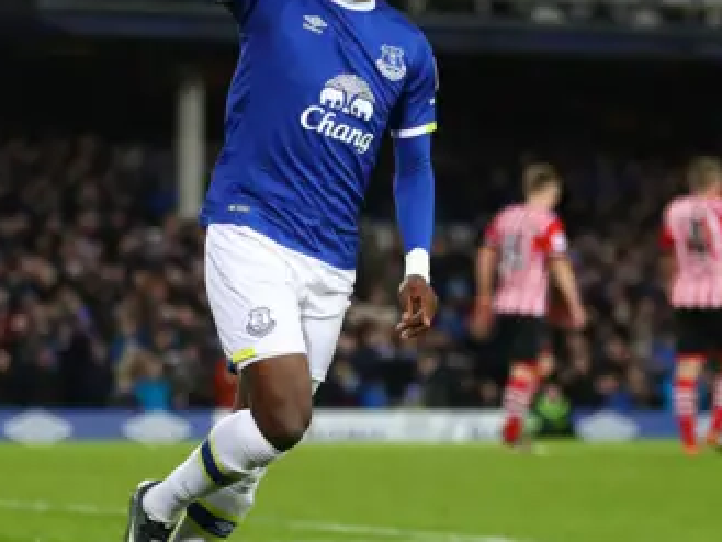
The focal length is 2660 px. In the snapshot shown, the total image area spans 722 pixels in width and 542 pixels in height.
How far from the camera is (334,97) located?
8.62 m

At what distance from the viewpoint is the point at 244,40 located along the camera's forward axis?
8664 millimetres

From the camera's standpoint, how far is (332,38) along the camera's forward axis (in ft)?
28.4

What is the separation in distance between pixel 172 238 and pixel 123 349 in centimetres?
303

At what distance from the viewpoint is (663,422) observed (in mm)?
29103

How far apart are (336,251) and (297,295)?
236 mm

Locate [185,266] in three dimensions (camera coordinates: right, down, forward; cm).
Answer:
(-204, -5, 3085)

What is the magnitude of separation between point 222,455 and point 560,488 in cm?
1065

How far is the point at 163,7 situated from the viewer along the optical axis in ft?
111

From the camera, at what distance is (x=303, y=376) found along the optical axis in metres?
8.38

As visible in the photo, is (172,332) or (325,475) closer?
(325,475)

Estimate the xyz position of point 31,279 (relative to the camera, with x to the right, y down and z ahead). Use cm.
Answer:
(-365, 10, 2943)

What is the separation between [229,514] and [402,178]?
1.33 m

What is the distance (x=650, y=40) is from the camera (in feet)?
119

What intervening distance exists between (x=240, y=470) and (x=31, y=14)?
2508cm

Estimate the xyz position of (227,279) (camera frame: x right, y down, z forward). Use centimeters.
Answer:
(-42, 3, 844)

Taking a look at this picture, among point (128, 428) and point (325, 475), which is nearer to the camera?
point (325, 475)

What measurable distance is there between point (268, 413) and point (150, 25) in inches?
1022

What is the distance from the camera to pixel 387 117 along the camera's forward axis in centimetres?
891

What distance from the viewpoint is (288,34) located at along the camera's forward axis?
857 cm

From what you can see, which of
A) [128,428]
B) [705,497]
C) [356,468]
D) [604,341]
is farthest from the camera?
[604,341]

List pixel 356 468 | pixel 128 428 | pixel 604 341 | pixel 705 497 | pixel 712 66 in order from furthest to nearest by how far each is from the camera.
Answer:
pixel 712 66 → pixel 604 341 → pixel 128 428 → pixel 356 468 → pixel 705 497

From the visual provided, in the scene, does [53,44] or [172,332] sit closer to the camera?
[172,332]
